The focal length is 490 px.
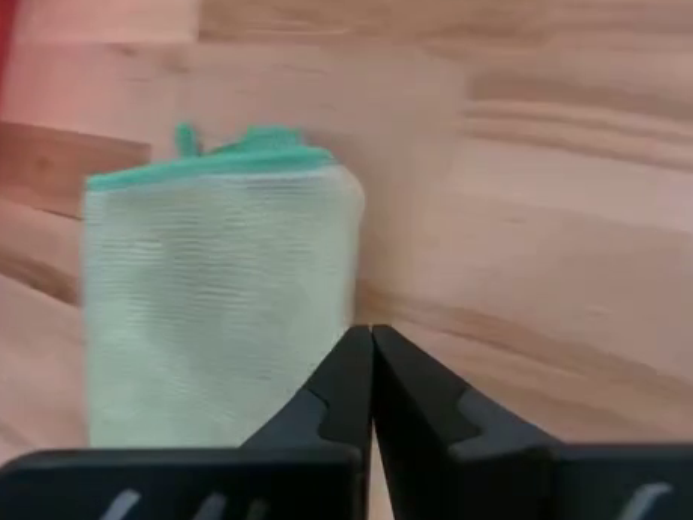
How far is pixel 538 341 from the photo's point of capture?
145 mm

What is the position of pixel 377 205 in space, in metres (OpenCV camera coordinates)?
(0.010, -0.018, 0.166)

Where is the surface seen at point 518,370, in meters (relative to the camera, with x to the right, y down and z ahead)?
(0.052, 0.033, 0.148)

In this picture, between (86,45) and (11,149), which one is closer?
(86,45)

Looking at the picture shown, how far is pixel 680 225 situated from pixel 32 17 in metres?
0.31

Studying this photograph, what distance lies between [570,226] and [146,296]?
0.16 m

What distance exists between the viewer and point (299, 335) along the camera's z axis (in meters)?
0.17

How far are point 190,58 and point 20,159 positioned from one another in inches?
5.27

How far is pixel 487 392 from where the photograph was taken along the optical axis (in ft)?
0.50

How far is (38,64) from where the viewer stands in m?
0.25

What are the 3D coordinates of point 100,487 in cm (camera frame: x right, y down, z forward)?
(-1.8, 1.7, 3.4)

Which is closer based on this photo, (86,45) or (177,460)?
(177,460)

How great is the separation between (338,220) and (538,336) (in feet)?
0.23

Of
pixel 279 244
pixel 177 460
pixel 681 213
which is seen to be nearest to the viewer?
pixel 177 460

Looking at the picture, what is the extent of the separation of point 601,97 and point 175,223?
0.15m

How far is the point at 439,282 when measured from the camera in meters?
0.16

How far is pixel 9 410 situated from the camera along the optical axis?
0.912 ft

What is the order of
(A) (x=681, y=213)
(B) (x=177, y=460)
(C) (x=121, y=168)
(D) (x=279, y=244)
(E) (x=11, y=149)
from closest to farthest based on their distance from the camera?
(B) (x=177, y=460) → (A) (x=681, y=213) → (D) (x=279, y=244) → (C) (x=121, y=168) → (E) (x=11, y=149)

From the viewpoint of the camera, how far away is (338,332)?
0.17m

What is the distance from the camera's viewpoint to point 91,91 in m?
0.23

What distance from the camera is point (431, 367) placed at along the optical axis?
83 millimetres

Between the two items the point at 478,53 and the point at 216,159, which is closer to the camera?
the point at 478,53

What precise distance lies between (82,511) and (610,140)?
0.14 m
